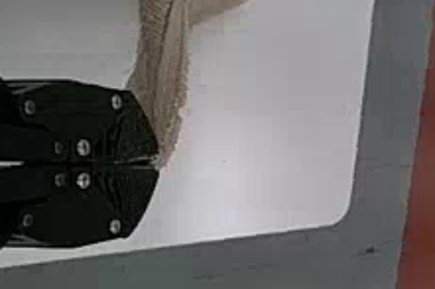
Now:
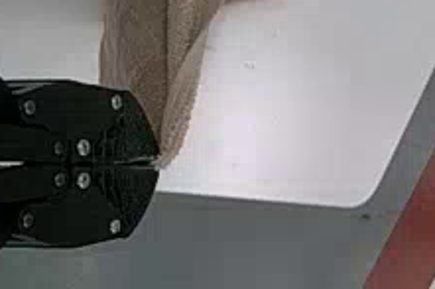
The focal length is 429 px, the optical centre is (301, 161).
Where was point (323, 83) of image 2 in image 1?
[261, 112]
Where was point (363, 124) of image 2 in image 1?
[314, 143]
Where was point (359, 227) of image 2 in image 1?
[365, 263]
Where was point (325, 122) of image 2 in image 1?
[276, 149]
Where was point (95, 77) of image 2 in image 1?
hidden
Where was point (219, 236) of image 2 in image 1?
out of view
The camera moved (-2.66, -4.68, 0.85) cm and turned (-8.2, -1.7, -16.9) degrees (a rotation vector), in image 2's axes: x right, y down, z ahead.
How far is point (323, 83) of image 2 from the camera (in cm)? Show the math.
In image 1: (261, 112)
Lens distortion: small
Corrected for the turn = (261, 112) rotated by (8.2, 1.7, 16.9) degrees = (298, 41)
Disparity in y = 41 - 83 = -42 px
Pixels from centre = 41 - 161 = -120 px
Depth = (focal length × move down - pixels from centre × move ahead) / disparity = (429 × (-4.68) - (-120) × 0.85) / (-42) = (-2007.72 - (-102)) / (-42) = -1905.72 / (-42) = 45.4 cm
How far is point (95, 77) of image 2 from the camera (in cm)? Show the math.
In image 1: hidden, so can't triangulate
Depth ≈ 32.1 cm
